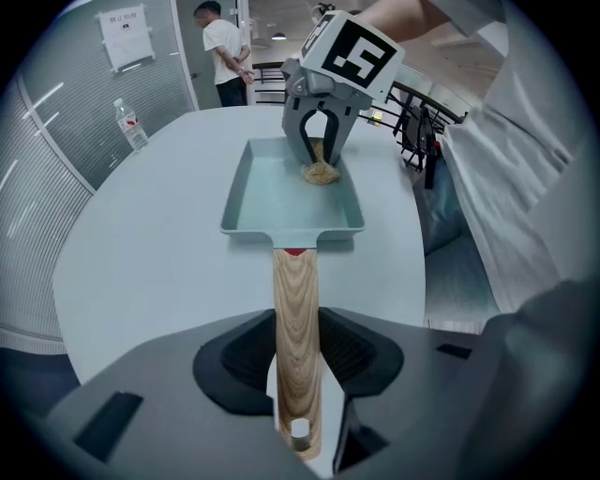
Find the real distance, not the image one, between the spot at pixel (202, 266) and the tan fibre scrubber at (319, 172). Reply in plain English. Straight line: 213 millimetres.
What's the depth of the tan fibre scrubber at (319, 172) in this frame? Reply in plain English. I'd estimate 208 millimetres.
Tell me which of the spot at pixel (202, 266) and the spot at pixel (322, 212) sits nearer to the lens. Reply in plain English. It's the spot at pixel (202, 266).
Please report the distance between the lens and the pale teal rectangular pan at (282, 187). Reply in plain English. I'd estimate 213 millimetres.
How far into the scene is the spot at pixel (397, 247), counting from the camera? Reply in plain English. The spot at pixel (397, 247) sits about 179 millimetres away.
